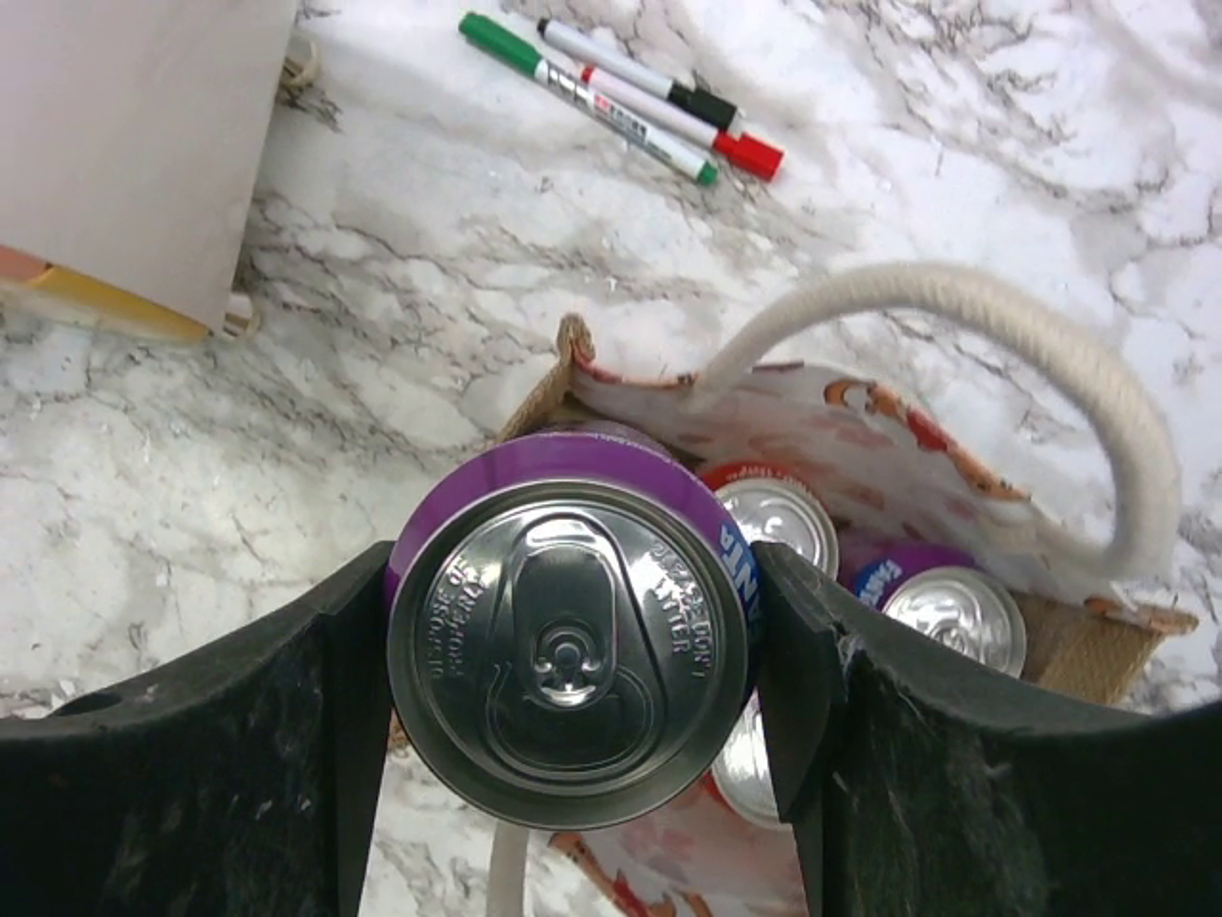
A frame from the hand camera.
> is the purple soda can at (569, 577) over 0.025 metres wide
yes
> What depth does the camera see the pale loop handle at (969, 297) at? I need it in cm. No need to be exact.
approximately 13 centimetres
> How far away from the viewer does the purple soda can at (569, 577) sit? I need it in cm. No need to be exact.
approximately 11 centimetres
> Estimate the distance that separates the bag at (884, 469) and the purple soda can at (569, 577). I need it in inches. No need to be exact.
approximately 8 inches
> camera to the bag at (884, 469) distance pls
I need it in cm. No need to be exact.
approximately 28 centimetres
